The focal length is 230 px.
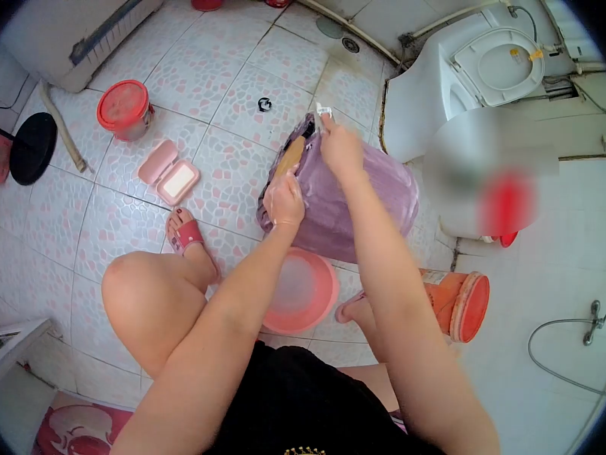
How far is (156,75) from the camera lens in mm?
527

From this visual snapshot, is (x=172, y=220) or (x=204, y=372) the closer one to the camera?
(x=204, y=372)

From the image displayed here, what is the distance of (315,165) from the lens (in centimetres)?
44.8

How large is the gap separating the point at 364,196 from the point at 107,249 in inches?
27.07

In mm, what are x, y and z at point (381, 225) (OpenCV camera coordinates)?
(105, -3, 300)

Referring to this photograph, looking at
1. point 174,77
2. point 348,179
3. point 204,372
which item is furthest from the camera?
point 174,77

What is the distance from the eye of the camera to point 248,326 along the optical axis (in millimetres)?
275

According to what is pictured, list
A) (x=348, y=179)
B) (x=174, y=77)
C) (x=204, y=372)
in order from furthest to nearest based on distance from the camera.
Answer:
(x=174, y=77), (x=348, y=179), (x=204, y=372)

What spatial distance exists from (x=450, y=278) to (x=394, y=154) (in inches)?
23.77

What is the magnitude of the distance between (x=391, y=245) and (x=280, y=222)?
22.4 centimetres

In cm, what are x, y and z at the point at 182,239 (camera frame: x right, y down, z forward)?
(-32.4, 3.2, 57.1)

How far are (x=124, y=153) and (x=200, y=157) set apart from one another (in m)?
0.25

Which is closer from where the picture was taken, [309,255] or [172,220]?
[172,220]

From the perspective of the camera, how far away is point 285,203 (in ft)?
1.42

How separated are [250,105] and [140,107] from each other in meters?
0.37

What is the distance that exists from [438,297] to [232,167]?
0.95m

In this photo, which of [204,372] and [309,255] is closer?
[204,372]

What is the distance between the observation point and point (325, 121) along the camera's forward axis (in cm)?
41.4

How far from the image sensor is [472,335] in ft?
2.48

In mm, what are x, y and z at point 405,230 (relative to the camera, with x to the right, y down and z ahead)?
(261, 5, 554)

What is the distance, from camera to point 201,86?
61.1cm

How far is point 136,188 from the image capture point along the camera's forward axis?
0.54m

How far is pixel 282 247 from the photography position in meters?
0.41
